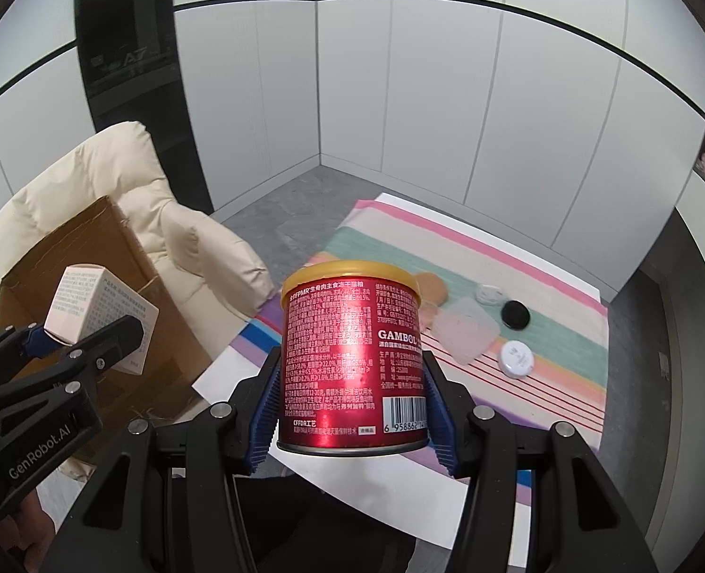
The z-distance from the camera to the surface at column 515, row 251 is 0.522 m.
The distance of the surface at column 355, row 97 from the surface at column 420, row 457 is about 1.484 m.
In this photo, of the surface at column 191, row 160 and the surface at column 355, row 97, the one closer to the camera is the surface at column 191, row 160.
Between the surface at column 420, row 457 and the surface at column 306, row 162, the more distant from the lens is the surface at column 306, row 162.
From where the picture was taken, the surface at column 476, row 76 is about 0.843 m away.
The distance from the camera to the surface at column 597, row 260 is 0.965 m.
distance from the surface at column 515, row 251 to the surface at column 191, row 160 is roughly 1.188 m
